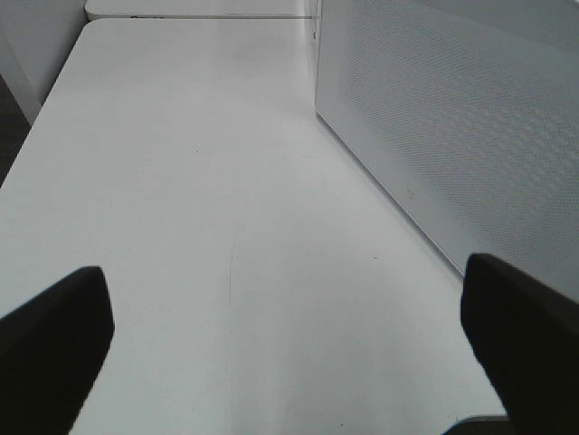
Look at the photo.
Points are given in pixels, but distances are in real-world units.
Point (356,239) and point (101,422) sit about 0.26 metres from each other.
Of point (356,239) and point (536,115), the one farther from the camera is point (356,239).
Relative to the camera, point (95,302) sits at a depth of 0.11 metres.
Point (416,392) appears at a camera distance of 0.35 metres.
Measured in 3D, the distance from point (95,302) to point (424,349) is 0.32 metres.
Point (424,349) sits 0.37 metres from the camera.
The camera sees point (101,422) at a depth of 0.33 metres.
From the viewpoint of this photo, point (344,180) is 0.49 metres away.
